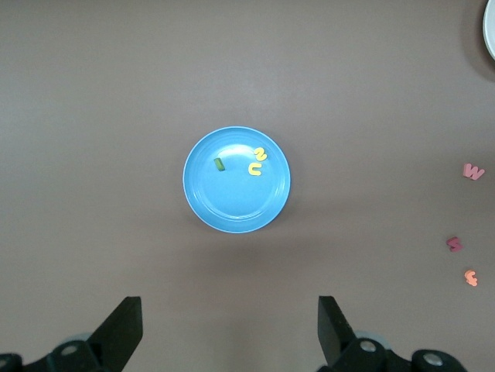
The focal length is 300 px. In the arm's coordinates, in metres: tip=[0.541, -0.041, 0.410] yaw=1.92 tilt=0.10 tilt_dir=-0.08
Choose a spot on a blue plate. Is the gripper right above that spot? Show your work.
Blue plate: at (233, 208)
Spot straight below the gripper: (253, 183)
Error right in the image ~ -0.039 m
Error up in the image ~ -0.046 m
Image right, in the arm's axes = (cos(yaw), sin(yaw)) = (cos(1.92), sin(1.92)) = (-0.342, 0.940)
Image up, in the arm's axes = (-sin(yaw), cos(yaw)) = (-0.940, -0.342)
Move = error right * image right + error up * image up = -0.039 * (-0.342, 0.940) + (-0.046) * (-0.940, -0.342) = (0.057, -0.021) m
New position = tip + move = (0.541, -0.041) + (0.057, -0.021) = (0.598, -0.062) m
Length of the move = sqrt(0.057**2 + (-0.021)**2) = 0.061 m
Lined up (within 0.02 m)? 0.061 >= 0.02, so no
